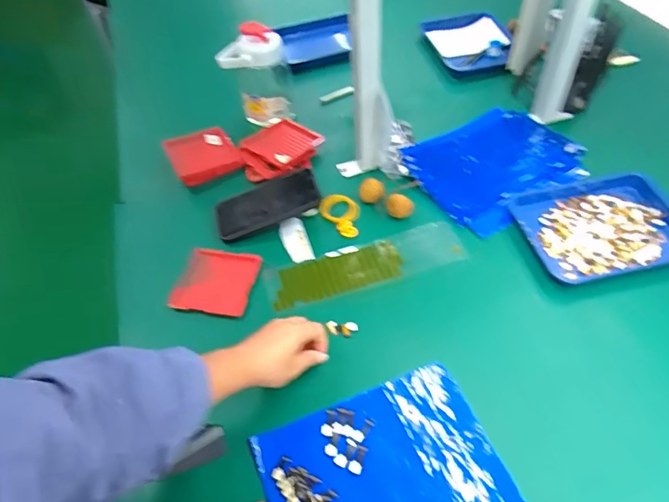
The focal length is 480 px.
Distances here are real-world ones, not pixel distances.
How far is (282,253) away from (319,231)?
0.07 m

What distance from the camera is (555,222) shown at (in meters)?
0.68

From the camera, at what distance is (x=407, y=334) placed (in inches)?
24.74

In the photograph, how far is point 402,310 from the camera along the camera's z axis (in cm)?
62.6

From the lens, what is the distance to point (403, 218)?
0.70m

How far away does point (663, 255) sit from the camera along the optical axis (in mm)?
619

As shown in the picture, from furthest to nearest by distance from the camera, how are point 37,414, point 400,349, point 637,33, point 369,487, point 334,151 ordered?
1. point 637,33
2. point 334,151
3. point 400,349
4. point 369,487
5. point 37,414

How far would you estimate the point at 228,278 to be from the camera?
0.65 m

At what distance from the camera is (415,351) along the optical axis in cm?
62.9

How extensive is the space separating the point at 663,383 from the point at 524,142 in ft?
1.34

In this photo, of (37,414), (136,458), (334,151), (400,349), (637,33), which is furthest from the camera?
(637,33)

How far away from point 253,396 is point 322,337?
12.5cm

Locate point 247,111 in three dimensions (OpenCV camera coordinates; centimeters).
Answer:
(-15.0, -24.1, 82.9)

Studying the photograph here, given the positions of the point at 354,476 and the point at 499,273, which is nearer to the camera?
the point at 354,476

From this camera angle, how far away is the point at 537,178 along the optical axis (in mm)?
735

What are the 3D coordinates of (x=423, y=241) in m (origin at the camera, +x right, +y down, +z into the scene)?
(0.127, -0.013, 0.683)

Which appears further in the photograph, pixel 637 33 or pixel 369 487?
pixel 637 33

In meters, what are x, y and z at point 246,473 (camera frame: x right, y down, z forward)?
(-0.089, 0.226, 0.487)

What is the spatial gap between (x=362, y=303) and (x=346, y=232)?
4.86 inches

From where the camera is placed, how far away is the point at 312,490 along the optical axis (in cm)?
47.5

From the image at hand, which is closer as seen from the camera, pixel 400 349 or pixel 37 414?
pixel 37 414

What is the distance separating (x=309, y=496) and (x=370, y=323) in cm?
21.6

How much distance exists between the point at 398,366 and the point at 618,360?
0.908 ft
